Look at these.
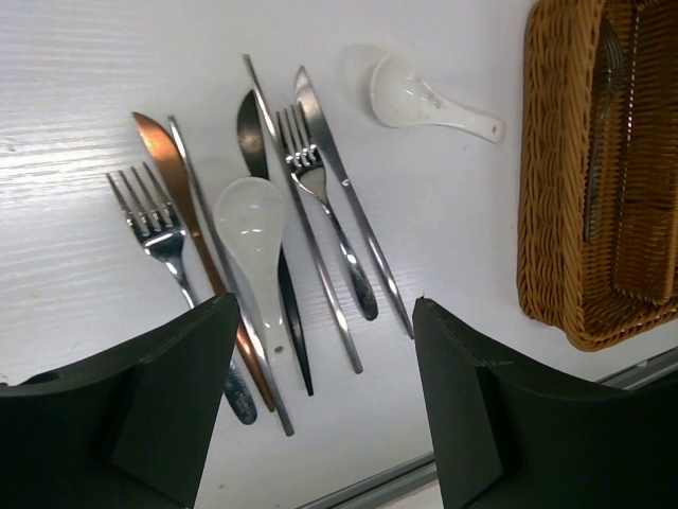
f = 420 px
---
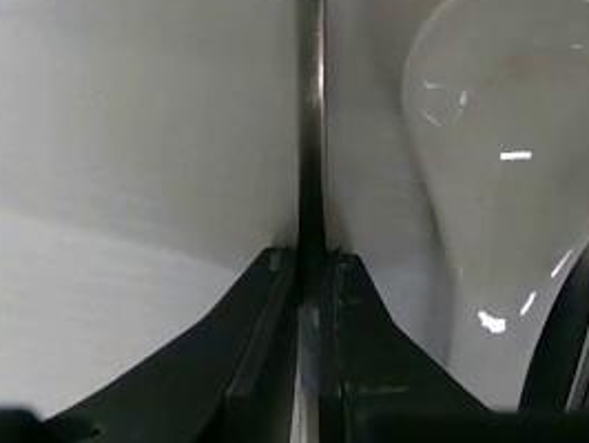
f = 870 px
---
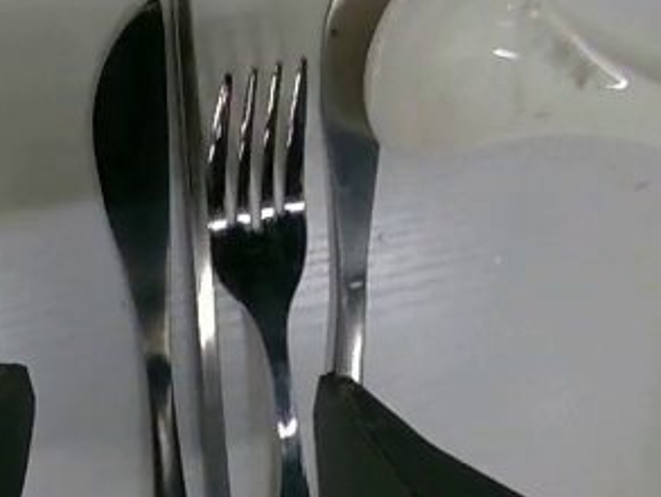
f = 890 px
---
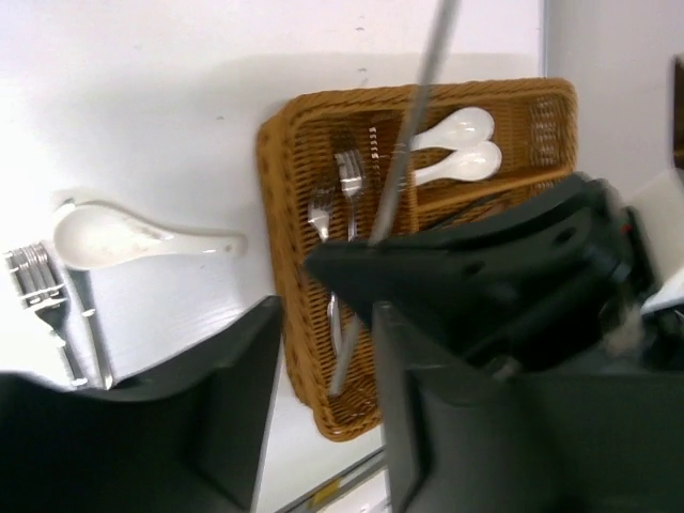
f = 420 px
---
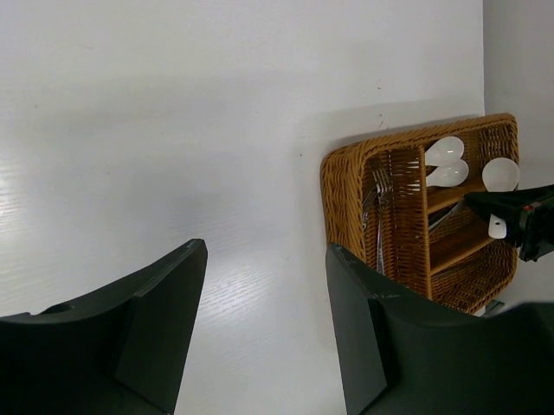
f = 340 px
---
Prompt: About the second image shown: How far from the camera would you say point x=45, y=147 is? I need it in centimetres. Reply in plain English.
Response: Around 13.4 cm.

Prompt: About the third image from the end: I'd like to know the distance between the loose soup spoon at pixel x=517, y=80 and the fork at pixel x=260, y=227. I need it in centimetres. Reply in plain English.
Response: Straight line: 6.4 cm.

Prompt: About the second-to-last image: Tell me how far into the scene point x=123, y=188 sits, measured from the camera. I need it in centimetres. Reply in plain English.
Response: Somewhere near 28.8 cm.

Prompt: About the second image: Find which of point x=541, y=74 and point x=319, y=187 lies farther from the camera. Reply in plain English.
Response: Point x=319, y=187 is deeper.

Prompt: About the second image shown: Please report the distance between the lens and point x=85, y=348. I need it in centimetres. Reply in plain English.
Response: That's 16.3 cm.

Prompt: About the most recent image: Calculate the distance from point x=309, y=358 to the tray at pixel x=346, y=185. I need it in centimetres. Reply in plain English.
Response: I'd say 21.6 cm.

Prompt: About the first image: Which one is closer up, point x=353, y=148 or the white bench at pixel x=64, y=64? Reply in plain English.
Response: Should be the white bench at pixel x=64, y=64.

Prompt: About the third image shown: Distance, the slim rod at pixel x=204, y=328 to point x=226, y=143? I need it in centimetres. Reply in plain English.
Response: ~4.2 cm

